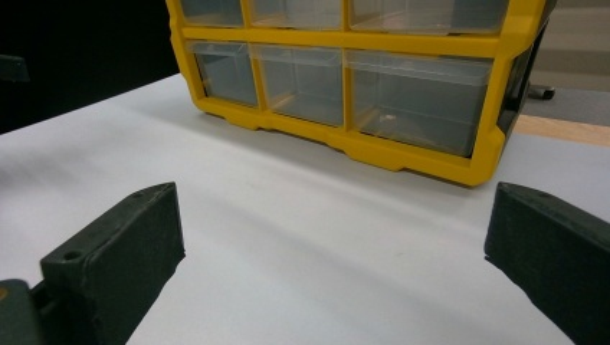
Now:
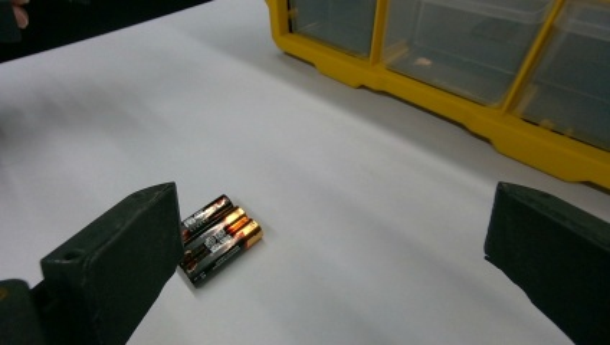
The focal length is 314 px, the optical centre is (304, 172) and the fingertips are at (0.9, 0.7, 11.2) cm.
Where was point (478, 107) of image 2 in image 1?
[331, 128]
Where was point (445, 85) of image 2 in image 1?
[309, 117]
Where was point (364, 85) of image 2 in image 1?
[260, 127]
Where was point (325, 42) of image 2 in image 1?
[231, 100]
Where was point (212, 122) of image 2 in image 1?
[137, 168]
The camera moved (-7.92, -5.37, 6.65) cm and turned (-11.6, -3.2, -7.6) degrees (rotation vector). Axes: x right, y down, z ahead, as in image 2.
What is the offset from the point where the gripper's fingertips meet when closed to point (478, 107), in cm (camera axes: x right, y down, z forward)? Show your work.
In image 1: (331, 128)
Lens distortion: small
Without the rotation = (331, 128) rotated by (11.6, 3.2, 7.6) degrees = (361, 65)
Shift in x = 361 - 478 = -117 px
Pixels from centre = 361 - 304 = 57 px
Depth = (focal length * move right - pixels from centre * move ahead) / shift = (314 * (-7.92) - 57 * 6.65) / (-117) = (-2486.88 - 379.05) / (-117) = -2865.93 / (-117) = 24.5 cm
Right of the camera = (x - centre x) * depth / focal length = (478 - 304) * 24.5 / 314 = 13.6 cm
Down from the camera = (y - centre y) * depth / focal length = (107 - 172) * 24.5 / 314 = -5.1 cm
Offset = (right, down, depth) - fingertips = (13.6, -5.1, 24.5) - (0.9, 0.7, 11.2) = (12.7, -5.8, 13.3) cm
Would closing now pinch that exact spot? no
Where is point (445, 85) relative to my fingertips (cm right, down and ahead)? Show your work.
In image 1: (309, 117)
Lens distortion: small
Without the rotation = (309, 117) rotated by (11.6, 3.2, 7.6) degrees = (339, 50)
Shift in x = 339 - 445 = -106 px
Pixels from centre = 339 - 304 = 35 px
Depth = (focal length * move right - pixels from centre * move ahead) / shift = (314 * (-7.92) - 35 * 6.65) / (-106) = (-2486.88 - 232.75) / (-106) = -2719.63 / (-106) = 25.7 cm
Right of the camera = (x - centre x) * depth / focal length = (445 - 304) * 25.7 / 314 = 11.5 cm
Down from the camera = (y - centre y) * depth / focal length = (85 - 172) * 25.7 / 314 = -7.1 cm
Offset = (right, down, depth) - fingertips = (11.5, -7.1, 25.7) - (0.9, 0.7, 11.2) = (10.6, -7.8, 14.5) cm
Would closing now pinch that exact spot? no
